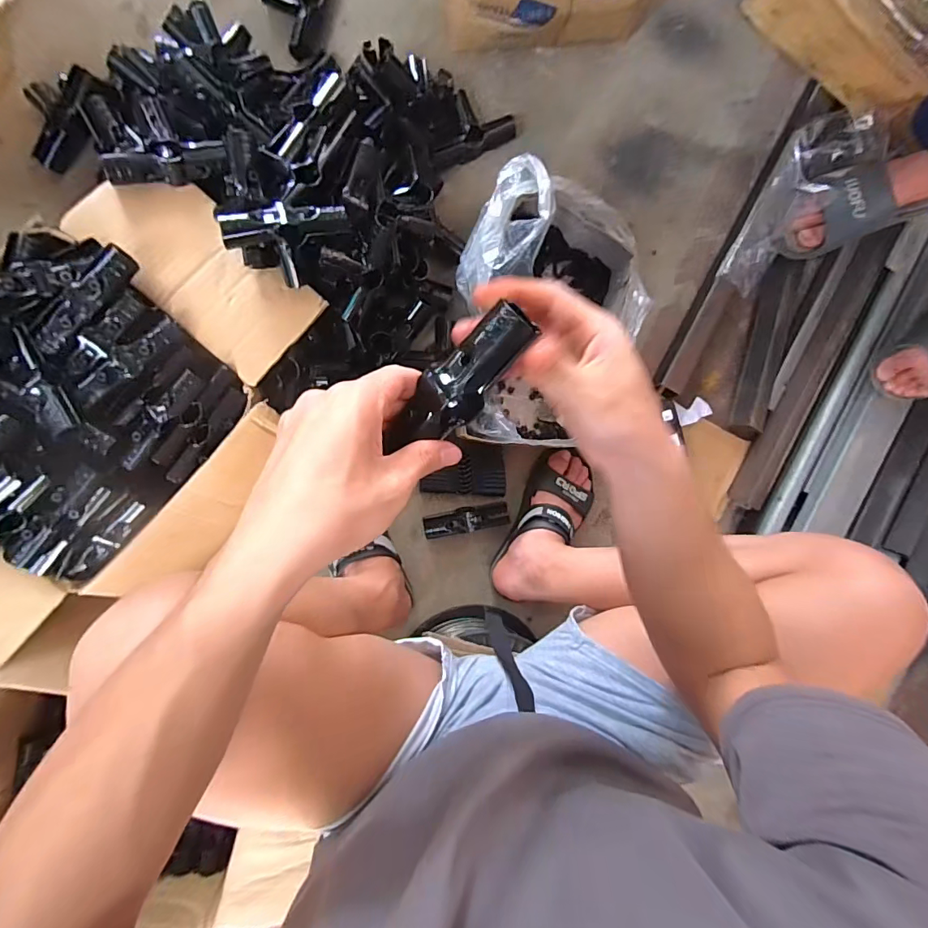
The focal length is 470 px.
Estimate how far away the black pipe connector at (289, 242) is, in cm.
52.2
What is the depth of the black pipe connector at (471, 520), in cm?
71.5
